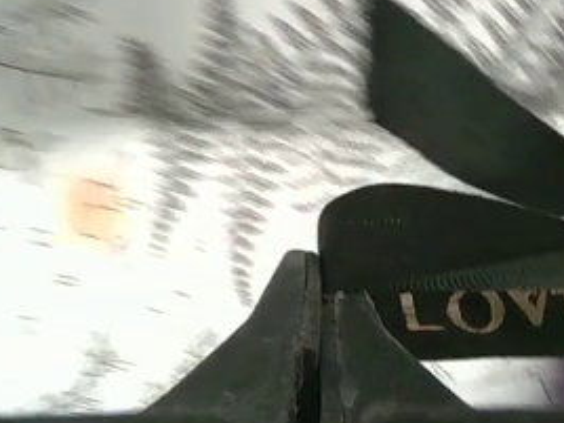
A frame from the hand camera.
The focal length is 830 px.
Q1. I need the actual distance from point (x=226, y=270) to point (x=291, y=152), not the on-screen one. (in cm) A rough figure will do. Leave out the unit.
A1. 3

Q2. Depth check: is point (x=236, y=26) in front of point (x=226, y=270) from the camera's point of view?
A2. Yes.

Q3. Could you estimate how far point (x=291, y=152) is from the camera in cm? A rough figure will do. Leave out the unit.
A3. 18

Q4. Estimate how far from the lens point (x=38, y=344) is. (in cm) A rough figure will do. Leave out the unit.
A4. 18

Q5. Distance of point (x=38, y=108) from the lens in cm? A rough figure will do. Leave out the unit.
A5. 16

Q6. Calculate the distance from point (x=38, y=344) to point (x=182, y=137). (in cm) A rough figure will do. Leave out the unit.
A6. 6

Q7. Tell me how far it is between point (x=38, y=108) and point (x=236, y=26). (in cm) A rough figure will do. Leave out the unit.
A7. 4

